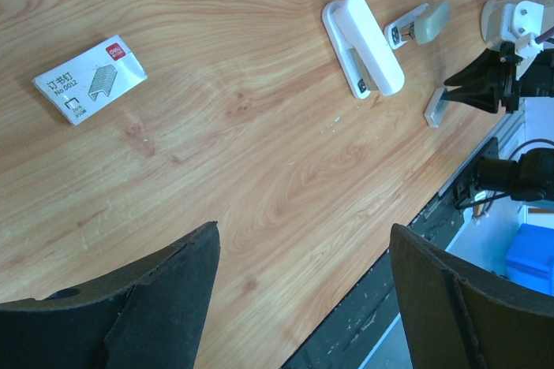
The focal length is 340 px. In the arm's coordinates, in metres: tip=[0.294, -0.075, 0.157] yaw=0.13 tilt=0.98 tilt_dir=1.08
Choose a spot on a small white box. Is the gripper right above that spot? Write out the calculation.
Small white box: at (95, 77)
Where the gripper would land: (172, 188)
Error right in the image ≈ -0.051 m
Error up in the image ≈ 0.073 m
Image right, in the arm's axes = (cos(yaw), sin(yaw)) = (cos(0.13), sin(0.13)) = (0.992, 0.130)
Image up, in the arm's axes = (-sin(yaw), cos(yaw)) = (-0.130, 0.992)
Move = error right · image right + error up · image up = -0.051 · (0.992, 0.130) + 0.073 · (-0.130, 0.992) = (-0.060, 0.066) m
Target = tip + move = (0.294, -0.075) + (-0.060, 0.066) = (0.234, -0.009) m
Distance to move = √((-0.060)² + 0.066²) = 0.089 m
Lined up (within 0.02 m)? 0.089 ≥ 0.02, so no
